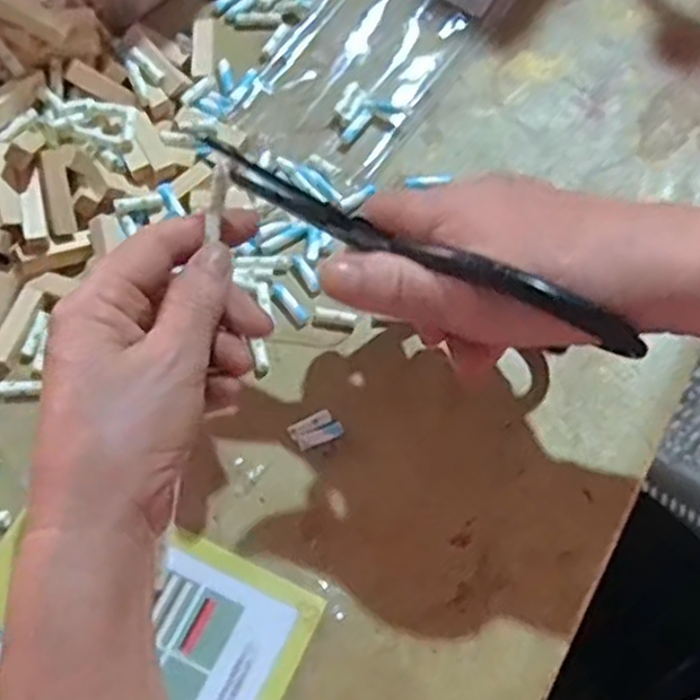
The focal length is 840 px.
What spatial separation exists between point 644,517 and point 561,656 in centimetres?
30.8

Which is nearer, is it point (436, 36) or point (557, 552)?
point (557, 552)

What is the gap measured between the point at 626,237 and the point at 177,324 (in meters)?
0.157

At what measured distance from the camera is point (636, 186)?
0.446 metres

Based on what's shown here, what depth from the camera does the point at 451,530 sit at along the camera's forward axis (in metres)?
0.372

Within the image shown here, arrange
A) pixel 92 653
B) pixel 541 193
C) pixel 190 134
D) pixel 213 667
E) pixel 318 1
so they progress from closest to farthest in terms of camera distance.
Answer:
pixel 92 653
pixel 541 193
pixel 213 667
pixel 190 134
pixel 318 1

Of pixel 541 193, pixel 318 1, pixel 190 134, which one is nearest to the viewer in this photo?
pixel 541 193

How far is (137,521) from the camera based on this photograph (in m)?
0.276

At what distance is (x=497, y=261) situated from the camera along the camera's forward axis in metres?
0.280

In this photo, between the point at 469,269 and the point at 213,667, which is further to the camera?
the point at 213,667

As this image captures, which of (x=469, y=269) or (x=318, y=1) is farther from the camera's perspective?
(x=318, y=1)

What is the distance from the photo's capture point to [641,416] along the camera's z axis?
0.389 m

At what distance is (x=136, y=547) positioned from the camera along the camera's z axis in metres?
0.276

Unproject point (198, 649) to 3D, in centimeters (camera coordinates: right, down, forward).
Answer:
(-6.4, 12.6, 34.6)

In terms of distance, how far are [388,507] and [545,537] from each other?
0.071m

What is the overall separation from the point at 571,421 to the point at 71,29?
0.307m

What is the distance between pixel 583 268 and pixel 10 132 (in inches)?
11.21

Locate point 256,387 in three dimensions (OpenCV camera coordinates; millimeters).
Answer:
(-44, 18, 394)

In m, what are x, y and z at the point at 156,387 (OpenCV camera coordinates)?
(-0.066, 0.013, 0.285)

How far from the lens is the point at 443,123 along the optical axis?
0.465m

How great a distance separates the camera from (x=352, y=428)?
0.386 metres

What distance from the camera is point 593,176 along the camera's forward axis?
1.481ft

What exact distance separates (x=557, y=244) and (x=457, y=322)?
0.042m
